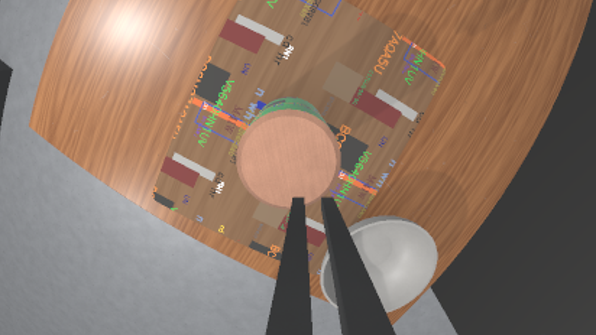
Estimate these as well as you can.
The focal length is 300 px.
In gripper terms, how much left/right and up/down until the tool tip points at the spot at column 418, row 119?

Right by 0.125 m, up by 0.030 m.

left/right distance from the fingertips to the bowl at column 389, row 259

Right by 0.109 m.

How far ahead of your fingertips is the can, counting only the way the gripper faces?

0.039 m.

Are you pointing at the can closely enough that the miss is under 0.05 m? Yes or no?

Yes.

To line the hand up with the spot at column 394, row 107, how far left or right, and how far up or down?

Right by 0.095 m, up by 0.041 m.

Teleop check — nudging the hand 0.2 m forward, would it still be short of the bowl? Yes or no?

No.

